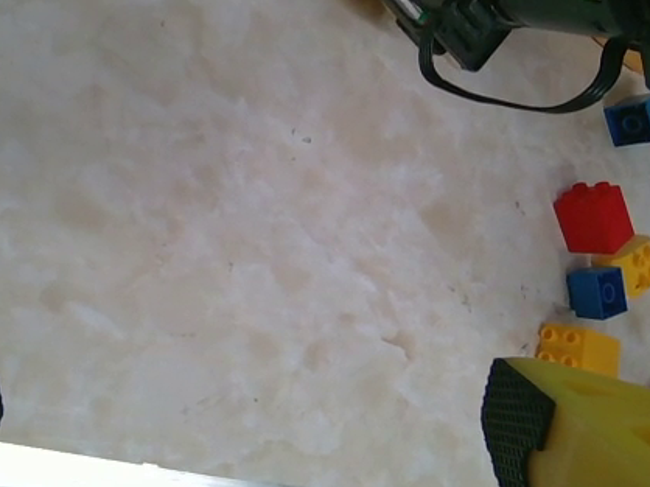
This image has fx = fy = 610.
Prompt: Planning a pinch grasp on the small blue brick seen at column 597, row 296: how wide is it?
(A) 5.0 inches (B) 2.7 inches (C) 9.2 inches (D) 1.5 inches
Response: (D) 1.5 inches

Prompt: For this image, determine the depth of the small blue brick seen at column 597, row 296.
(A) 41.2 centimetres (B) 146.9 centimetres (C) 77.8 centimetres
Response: (A) 41.2 centimetres

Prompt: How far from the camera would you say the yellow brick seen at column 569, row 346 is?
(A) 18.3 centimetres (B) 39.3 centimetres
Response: (B) 39.3 centimetres

